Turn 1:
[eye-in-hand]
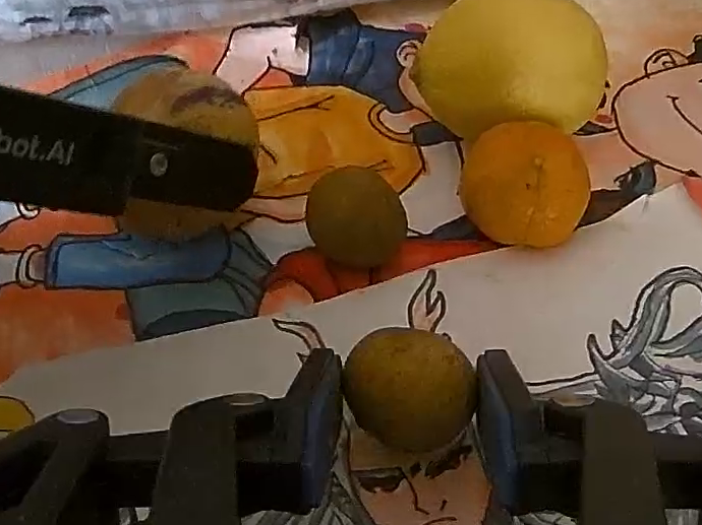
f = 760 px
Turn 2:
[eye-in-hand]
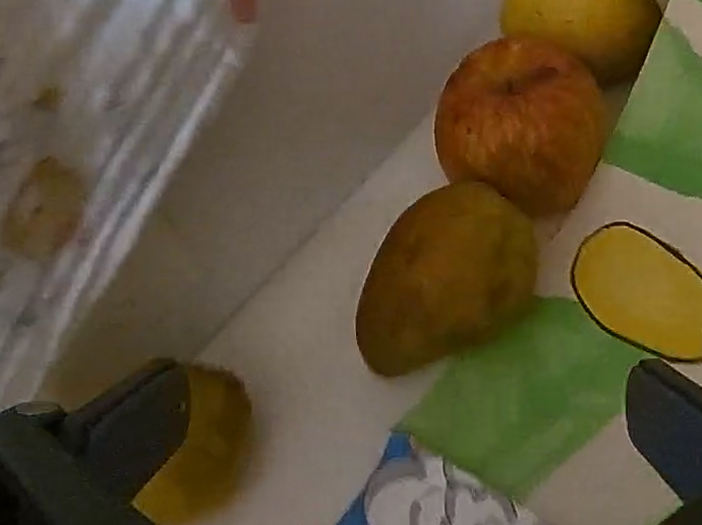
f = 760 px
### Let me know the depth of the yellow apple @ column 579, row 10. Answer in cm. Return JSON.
{"value_cm": 29.0}

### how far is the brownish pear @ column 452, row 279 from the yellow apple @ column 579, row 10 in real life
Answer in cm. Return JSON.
{"value_cm": 12.2}

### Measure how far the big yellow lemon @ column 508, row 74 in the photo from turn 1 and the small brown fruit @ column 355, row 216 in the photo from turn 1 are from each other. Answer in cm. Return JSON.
{"value_cm": 6.4}

